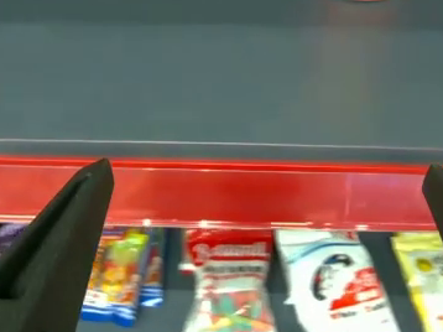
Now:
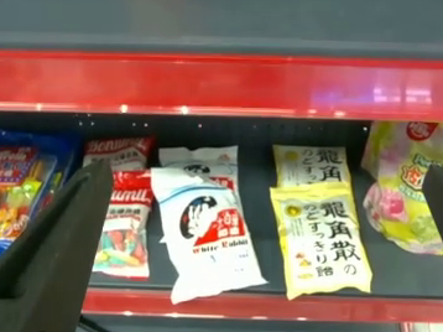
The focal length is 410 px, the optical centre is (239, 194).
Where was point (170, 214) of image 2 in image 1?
[300, 275]
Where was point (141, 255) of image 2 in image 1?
[268, 319]
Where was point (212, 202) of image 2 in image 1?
[347, 261]
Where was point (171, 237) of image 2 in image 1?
[300, 298]
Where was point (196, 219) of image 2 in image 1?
[329, 280]
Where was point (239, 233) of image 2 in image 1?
[379, 295]
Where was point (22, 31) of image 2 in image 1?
[311, 136]
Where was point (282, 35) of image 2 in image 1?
out of view
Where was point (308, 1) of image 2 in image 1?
out of view
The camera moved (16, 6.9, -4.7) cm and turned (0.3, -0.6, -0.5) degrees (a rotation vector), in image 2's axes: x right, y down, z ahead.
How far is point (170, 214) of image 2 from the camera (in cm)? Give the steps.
In image 1: (300, 275)
Lens distortion: small
With the camera's turn undone = (300, 275) rotated by (-0.3, 0.6, 0.5) degrees = (304, 278)
Parallax in x = 304 − 170 = 134 px
Pixels from centre = 304 − 239 = 65 px
Depth = (focal length × move right − pixels from centre × move ahead) ÷ parallax = (410 × 16 − 65 × (-4.7)) ÷ 134 = (6560 − (-305.5)) ÷ 134 = 6865.5 ÷ 134 = 51.2 cm
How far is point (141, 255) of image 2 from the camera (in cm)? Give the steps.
In image 1: (268, 319)
Lens distortion: small
With the camera's turn undone = (268, 319) rotated by (-0.3, 0.6, 0.5) degrees = (271, 322)
Parallax in x = 271 − 141 = 130 px
Pixels from centre = 271 − 239 = 32 px
Depth = (focal length × move right − pixels from centre × move ahead) ÷ parallax = (410 × 16 − 32 × (-4.7)) ÷ 130 = (6560 − (-150.4)) ÷ 130 = 6710.4 ÷ 130 = 51.6 cm
